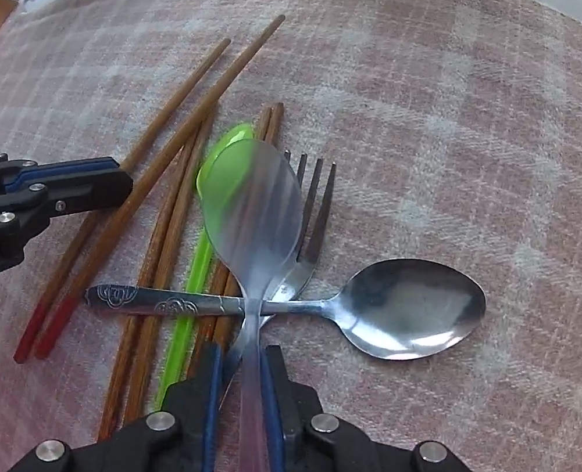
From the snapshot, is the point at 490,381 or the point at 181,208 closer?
the point at 490,381

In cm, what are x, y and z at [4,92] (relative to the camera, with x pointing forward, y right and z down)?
(24.9, -27.5, -15.3)

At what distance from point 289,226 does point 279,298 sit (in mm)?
27

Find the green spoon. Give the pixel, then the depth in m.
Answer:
[197, 264], 0.142 m

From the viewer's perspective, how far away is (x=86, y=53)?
0.212 metres

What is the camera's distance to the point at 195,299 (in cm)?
13.5

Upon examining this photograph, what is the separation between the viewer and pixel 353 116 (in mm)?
142

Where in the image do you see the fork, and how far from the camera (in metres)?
(313,245), 0.133 metres

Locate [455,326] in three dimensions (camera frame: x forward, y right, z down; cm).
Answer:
(10.4, 5.4, 2.8)

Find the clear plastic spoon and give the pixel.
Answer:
[252,205]

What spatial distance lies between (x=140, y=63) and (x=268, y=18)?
0.273 ft

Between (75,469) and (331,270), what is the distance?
0.104 metres

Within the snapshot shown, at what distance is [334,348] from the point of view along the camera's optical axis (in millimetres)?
123

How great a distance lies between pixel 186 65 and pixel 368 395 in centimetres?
18.2

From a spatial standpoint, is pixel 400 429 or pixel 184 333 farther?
pixel 184 333

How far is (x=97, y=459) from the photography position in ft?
0.192

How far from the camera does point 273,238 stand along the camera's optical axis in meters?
0.131

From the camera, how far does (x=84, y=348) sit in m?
0.151

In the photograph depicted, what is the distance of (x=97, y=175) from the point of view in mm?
145

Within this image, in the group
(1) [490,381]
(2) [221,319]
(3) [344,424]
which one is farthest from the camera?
(2) [221,319]

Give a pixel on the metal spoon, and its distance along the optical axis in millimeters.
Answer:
(407, 310), 112 millimeters
